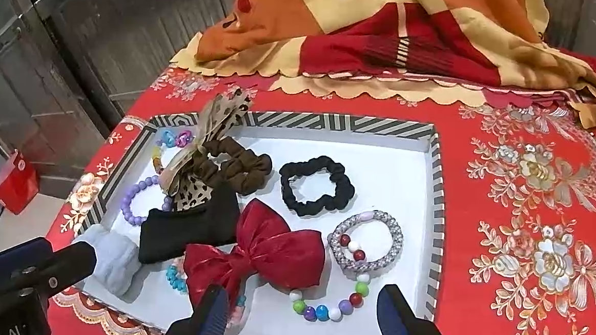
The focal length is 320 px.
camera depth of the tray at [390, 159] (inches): 11.6
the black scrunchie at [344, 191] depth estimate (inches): 10.7
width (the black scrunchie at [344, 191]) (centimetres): 6.1
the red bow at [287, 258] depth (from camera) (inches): 9.0
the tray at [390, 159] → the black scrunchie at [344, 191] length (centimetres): 6.4
